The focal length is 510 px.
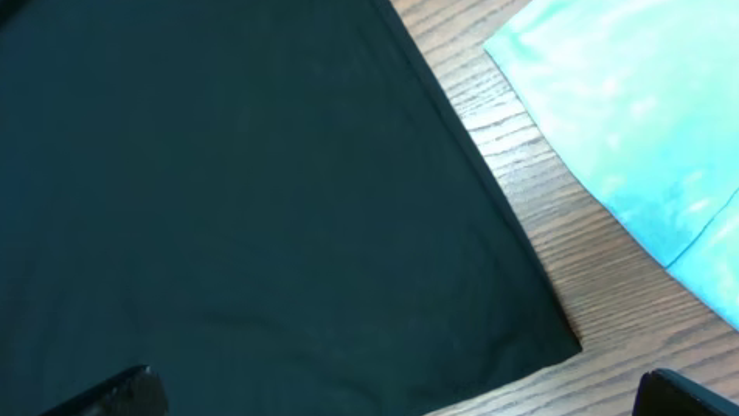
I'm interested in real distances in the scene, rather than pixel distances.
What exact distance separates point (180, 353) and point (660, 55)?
14.78 inches

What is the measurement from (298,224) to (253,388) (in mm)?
125

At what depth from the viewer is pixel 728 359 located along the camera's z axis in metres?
0.271

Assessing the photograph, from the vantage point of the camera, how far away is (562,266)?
11.68 inches

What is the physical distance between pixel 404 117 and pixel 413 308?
123 millimetres

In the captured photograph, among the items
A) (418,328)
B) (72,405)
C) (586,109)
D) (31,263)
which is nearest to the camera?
(72,405)

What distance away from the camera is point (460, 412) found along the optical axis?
1.057 feet

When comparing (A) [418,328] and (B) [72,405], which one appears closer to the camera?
(B) [72,405]

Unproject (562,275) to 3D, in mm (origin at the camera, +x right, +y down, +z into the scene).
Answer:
(117, 41, 297)

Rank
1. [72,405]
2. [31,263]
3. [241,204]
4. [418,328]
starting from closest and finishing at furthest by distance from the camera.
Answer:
[72,405]
[418,328]
[241,204]
[31,263]

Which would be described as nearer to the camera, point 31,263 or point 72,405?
point 72,405

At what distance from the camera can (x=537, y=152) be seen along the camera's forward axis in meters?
0.298

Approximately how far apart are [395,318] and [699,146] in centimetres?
20.6

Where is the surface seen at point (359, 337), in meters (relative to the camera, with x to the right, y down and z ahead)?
(-0.006, 0.087, 0.339)

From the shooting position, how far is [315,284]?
347mm

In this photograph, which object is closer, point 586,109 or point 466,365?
point 586,109

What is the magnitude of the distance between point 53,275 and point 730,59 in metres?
0.492

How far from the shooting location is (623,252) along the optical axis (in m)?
0.286

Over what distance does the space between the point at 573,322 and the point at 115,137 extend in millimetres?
351

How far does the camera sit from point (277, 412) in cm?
36.1

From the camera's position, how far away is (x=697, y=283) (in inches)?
10.44

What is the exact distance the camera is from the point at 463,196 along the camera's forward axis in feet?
1.024

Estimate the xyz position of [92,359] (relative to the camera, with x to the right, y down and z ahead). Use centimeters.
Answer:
(-21.9, 12.0, 41.0)
